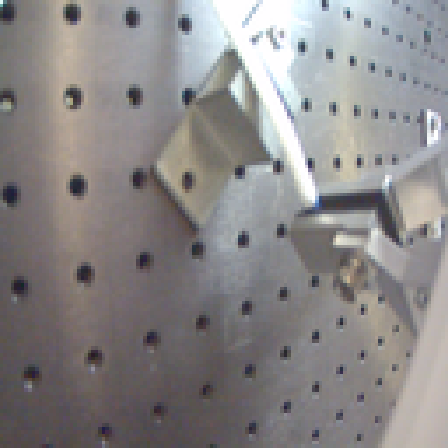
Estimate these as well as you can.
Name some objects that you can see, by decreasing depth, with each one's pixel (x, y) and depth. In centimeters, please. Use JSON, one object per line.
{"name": "metal angle bracket", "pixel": [432, 124], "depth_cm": 30.2}
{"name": "metal angle bracket", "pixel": [243, 113], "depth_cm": 13.5}

